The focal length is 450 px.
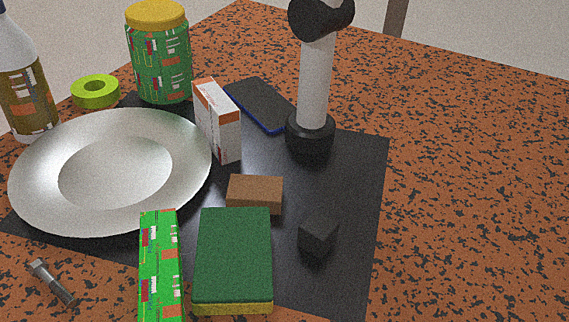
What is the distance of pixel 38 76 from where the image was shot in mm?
554

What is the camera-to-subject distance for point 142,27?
1.936ft

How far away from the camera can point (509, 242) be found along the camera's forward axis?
1.639 ft

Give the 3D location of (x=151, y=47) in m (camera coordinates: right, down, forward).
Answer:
(-0.181, -0.154, 0.604)

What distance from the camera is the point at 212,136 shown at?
572 mm

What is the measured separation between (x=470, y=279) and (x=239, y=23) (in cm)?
65.9

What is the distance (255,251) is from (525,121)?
18.92 inches

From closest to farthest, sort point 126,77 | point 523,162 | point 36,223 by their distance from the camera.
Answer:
point 36,223 → point 523,162 → point 126,77

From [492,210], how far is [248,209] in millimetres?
290

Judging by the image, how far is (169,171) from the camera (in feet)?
1.831

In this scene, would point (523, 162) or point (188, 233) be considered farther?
point (523, 162)

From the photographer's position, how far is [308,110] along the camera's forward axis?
566 millimetres

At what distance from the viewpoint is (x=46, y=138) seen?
579 millimetres

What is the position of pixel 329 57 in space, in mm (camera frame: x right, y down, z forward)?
(52, -121, 521)

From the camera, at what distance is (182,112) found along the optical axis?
2.167 ft

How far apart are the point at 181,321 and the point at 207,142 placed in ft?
0.890

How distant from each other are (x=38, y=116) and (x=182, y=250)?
0.917ft

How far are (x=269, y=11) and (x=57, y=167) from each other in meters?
0.578

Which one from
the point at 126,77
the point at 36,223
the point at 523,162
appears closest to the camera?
the point at 36,223

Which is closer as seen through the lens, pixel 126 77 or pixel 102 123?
pixel 102 123

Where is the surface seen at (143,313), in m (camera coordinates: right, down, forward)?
(-0.116, 0.125, 0.365)

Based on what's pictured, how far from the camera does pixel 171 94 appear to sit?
2.157ft

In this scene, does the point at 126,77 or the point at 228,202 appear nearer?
the point at 228,202
